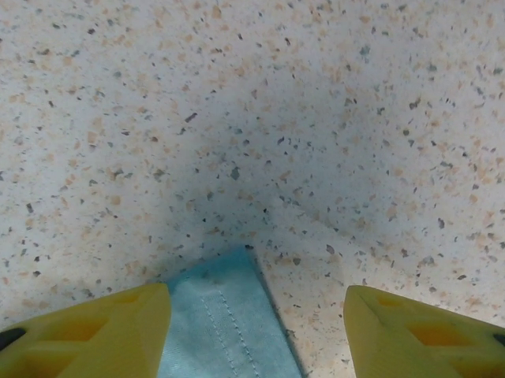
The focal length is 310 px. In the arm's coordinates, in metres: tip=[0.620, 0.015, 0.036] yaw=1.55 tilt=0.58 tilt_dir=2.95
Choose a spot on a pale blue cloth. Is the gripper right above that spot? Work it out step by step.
Pale blue cloth: pixel (225, 332)
Going straight down, the gripper lands at: (251, 288)
Error right in the picture ≈ -0.010 m
Error up in the picture ≈ -0.016 m
Picture right, in the arm's axes = (cos(yaw), sin(yaw)) = (cos(1.55), sin(1.55)) = (0.021, 1.000)
Picture up, in the arm's axes = (-sin(yaw), cos(yaw)) = (-1.000, 0.021)
Move = error right × picture right + error up × picture up = -0.010 × (0.021, 1.000) + (-0.016) × (-1.000, 0.021) = (0.016, -0.010) m
Goal = tip + move = (0.620, 0.015) + (0.016, -0.010) = (0.636, 0.005) m
Length of the move = √(0.016² + (-0.010)²) = 0.019 m
Lined up (within 0.02 m)? 0.019 < 0.02, so yes
